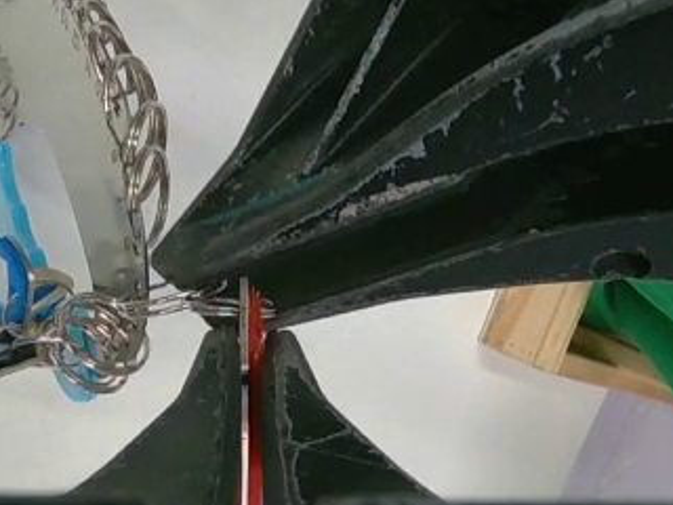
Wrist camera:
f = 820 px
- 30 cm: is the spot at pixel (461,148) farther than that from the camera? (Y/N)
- N
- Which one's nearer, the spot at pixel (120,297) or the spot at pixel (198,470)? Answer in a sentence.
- Between the spot at pixel (120,297) and the spot at pixel (198,470), the one that comes first in depth is the spot at pixel (198,470).
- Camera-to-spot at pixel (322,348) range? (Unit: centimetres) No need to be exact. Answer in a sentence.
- Along the camera's viewing axis, the spot at pixel (322,348) is 45 cm out.
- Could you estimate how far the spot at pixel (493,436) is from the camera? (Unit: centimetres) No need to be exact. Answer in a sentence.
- The spot at pixel (493,436) lies at roughly 60 cm from the camera.
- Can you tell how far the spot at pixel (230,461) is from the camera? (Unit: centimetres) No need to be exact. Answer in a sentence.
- The spot at pixel (230,461) sits 9 cm from the camera.
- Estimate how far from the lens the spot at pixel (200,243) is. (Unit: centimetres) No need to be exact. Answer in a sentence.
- The distance between the camera and the spot at pixel (200,243) comes out to 15 cm.
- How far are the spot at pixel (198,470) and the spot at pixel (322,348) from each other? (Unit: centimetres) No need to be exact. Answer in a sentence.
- The segment joining the spot at pixel (198,470) and the spot at pixel (322,348) has a length of 37 cm.
